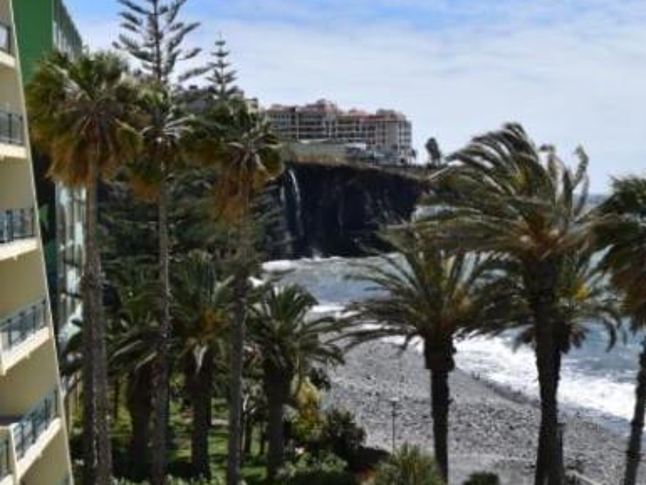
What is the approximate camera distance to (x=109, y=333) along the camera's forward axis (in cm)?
3061

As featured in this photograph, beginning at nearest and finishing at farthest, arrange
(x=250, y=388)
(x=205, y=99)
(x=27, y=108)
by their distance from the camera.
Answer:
(x=27, y=108)
(x=250, y=388)
(x=205, y=99)

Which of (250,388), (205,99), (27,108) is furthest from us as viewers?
(205,99)

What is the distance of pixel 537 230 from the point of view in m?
22.3

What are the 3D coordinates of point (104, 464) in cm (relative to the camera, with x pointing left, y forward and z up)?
(482, 2297, -493)

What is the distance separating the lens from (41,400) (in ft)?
65.5

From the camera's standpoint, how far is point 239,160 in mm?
23545

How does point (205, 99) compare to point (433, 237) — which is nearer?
point (433, 237)

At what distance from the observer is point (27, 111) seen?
865 inches

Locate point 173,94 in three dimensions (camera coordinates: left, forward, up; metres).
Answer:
(3.67, 25.18, 3.66)

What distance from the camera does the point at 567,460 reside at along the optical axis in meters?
40.3

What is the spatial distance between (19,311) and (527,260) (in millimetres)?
10915

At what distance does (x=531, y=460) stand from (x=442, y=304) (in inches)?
648

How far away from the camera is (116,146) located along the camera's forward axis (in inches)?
861

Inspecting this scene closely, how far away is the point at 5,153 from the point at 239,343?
810cm

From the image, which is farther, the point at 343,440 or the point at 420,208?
the point at 343,440

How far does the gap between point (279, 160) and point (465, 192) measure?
4.64 m

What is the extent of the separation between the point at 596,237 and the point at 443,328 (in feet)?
16.7

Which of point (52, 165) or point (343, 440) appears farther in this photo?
point (343, 440)

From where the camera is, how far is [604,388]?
194ft

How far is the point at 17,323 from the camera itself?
1854 centimetres

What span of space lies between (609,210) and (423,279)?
544 cm

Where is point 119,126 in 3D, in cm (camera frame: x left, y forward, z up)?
(430, 2181, 248)
